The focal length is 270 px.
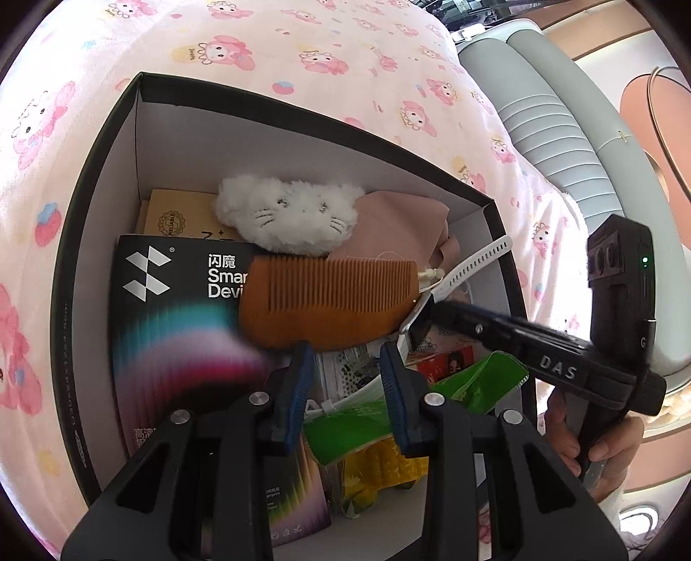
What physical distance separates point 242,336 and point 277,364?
0.024 metres

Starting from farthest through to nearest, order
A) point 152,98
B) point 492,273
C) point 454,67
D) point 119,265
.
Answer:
point 454,67 > point 492,273 > point 119,265 > point 152,98

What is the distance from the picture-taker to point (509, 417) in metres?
0.063

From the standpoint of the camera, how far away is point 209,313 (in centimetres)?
11.7

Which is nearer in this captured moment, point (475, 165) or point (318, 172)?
point (318, 172)

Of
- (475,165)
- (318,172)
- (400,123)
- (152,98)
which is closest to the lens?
(152,98)

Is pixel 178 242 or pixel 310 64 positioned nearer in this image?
pixel 178 242

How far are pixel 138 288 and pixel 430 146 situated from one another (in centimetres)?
40.6

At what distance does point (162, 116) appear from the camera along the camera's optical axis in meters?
0.084

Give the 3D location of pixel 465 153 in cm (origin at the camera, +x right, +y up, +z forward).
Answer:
(21.5, 22.5, 39.6)

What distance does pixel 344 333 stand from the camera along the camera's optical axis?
14.6 centimetres

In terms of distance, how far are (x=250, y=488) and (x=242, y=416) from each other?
2.7 centimetres

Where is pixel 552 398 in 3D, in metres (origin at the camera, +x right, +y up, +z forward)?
(0.145, -0.082, 0.129)

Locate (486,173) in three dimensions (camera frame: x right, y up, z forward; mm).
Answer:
(260, 196, 403)

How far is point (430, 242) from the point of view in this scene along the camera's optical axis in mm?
182

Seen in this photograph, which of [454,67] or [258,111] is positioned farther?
[454,67]

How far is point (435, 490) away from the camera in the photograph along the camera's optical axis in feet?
0.147

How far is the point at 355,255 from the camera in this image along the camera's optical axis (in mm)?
163

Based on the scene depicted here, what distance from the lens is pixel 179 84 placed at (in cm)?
7.3

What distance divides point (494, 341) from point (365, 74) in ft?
1.363

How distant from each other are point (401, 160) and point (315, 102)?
0.564 feet

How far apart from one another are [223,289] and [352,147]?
0.103 meters

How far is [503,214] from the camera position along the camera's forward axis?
15.16 inches
